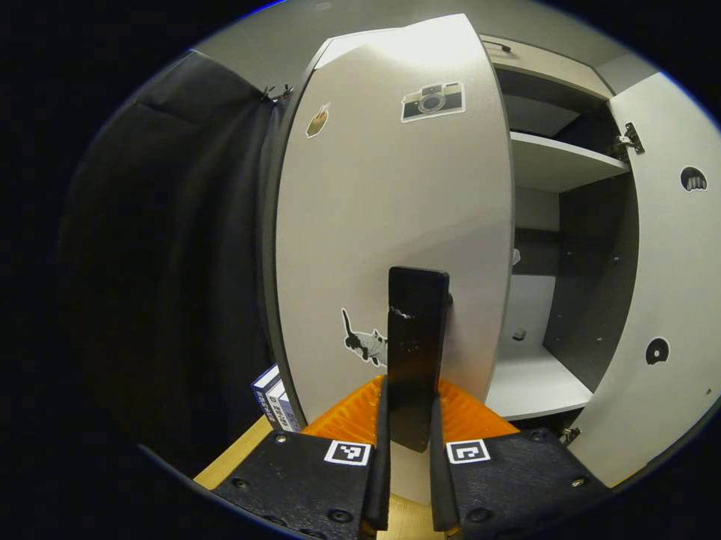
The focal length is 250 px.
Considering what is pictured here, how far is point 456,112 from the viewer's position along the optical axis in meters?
0.106

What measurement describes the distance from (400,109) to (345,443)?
200 mm

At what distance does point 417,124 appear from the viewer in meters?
0.118

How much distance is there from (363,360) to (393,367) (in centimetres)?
3.8

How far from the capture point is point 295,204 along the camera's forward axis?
155mm

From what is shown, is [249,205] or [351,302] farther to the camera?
[249,205]

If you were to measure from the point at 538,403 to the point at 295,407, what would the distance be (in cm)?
24.4

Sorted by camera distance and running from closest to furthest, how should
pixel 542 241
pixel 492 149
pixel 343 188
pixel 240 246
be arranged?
pixel 492 149 → pixel 343 188 → pixel 542 241 → pixel 240 246

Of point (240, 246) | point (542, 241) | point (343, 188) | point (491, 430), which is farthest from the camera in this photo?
point (240, 246)

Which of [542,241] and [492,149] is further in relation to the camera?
[542,241]

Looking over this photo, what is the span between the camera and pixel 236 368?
1.703ft

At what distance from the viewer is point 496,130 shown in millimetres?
94

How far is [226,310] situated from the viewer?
1.721 ft

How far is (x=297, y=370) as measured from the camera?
0.555 ft

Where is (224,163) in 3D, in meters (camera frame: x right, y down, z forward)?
(-0.356, -0.296, 0.478)

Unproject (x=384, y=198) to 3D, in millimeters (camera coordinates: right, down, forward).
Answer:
(12, -46, 131)

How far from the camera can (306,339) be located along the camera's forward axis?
0.161m

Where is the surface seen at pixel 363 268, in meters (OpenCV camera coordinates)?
(0.001, -0.001, 0.139)

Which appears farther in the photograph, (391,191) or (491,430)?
(391,191)

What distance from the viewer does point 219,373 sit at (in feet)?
1.535

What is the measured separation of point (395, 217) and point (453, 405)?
0.117m

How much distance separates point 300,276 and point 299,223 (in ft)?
0.129

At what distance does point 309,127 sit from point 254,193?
0.518m
